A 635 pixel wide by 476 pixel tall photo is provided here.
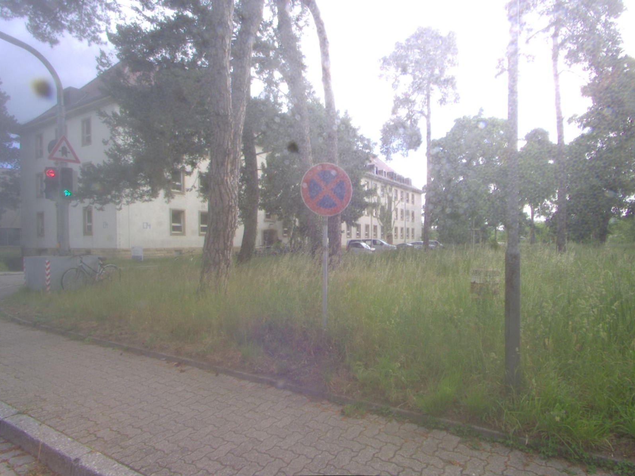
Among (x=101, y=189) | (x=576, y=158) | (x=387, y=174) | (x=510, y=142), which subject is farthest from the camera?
(x=387, y=174)

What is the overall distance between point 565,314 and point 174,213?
34.4m

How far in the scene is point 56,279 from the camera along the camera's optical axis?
1071 centimetres

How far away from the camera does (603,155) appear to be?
40.1 m

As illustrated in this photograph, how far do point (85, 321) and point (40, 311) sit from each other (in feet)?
6.40

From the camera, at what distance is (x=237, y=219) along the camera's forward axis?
7292 millimetres

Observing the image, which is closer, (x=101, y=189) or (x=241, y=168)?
(x=241, y=168)

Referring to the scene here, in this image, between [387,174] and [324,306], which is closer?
[324,306]

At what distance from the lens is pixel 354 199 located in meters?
4.48

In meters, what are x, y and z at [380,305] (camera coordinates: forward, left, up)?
(4.61, -0.76, -0.77)

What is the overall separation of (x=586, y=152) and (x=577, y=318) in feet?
154

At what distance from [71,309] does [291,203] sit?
24157 mm

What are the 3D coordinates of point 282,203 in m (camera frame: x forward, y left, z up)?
(31.55, 2.79, 2.65)

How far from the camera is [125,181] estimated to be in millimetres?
16262

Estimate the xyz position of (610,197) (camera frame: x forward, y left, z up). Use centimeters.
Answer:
(3983, -3115, 411)

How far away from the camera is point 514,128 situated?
292 centimetres

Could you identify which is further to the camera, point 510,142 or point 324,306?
point 324,306

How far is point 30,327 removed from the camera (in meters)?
6.90

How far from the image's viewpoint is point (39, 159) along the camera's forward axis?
37.9m

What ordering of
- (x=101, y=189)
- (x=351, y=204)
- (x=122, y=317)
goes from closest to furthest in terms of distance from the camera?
(x=351, y=204) < (x=122, y=317) < (x=101, y=189)

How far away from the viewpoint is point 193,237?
3581 cm

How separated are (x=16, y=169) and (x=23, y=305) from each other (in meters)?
43.2

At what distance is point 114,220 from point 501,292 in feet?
105
